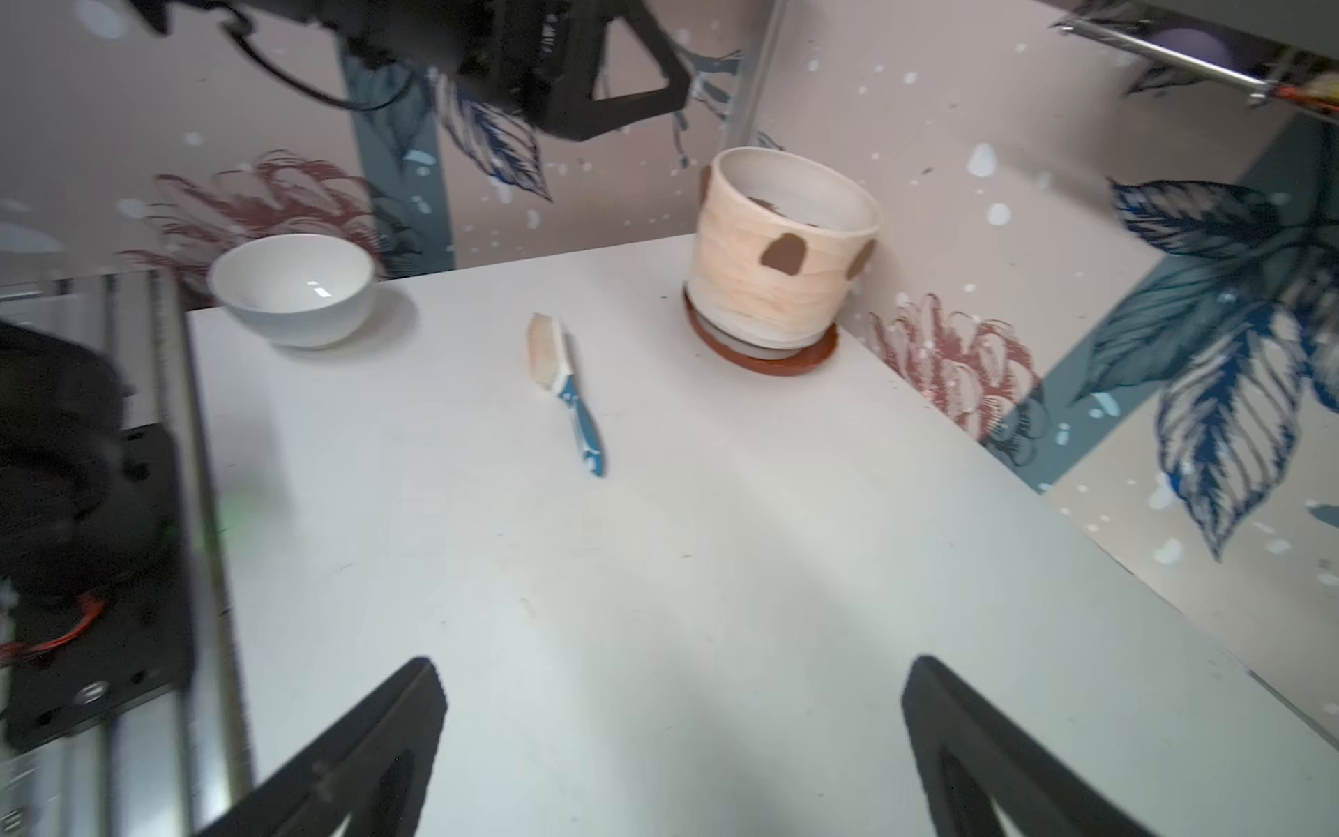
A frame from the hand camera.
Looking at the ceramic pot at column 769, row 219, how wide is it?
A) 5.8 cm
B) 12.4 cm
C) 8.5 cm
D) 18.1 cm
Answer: D)
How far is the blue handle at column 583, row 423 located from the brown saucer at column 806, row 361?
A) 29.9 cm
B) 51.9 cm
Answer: A)
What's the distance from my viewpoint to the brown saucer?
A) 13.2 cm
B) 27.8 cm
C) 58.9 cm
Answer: C)
